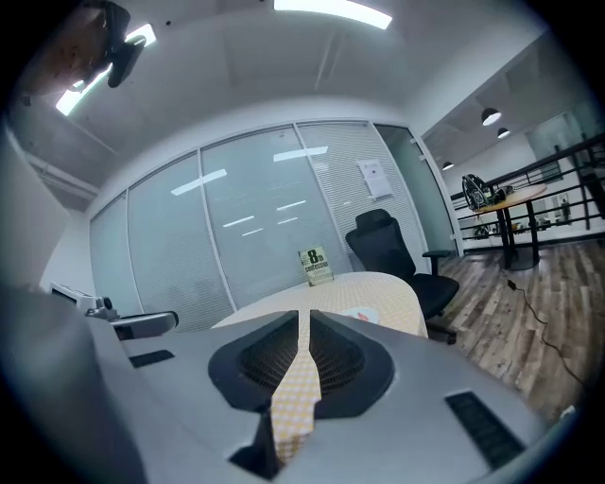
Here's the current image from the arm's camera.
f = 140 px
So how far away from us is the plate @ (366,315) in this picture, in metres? Approximately 0.37 meters
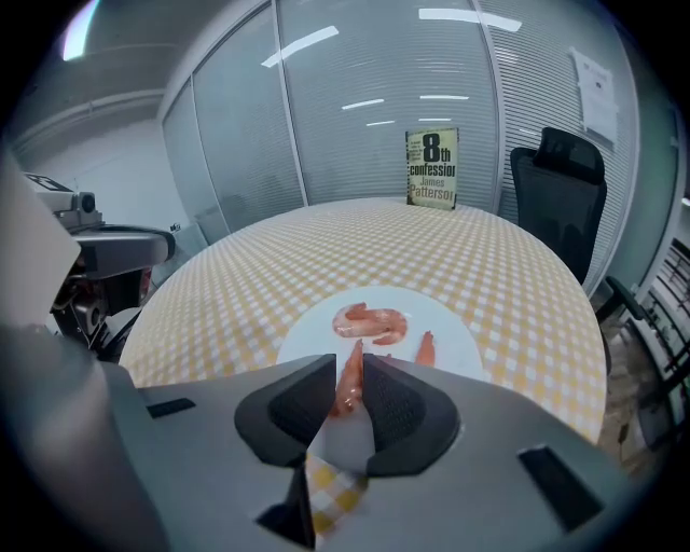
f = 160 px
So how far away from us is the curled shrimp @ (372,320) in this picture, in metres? Approximately 0.14 meters
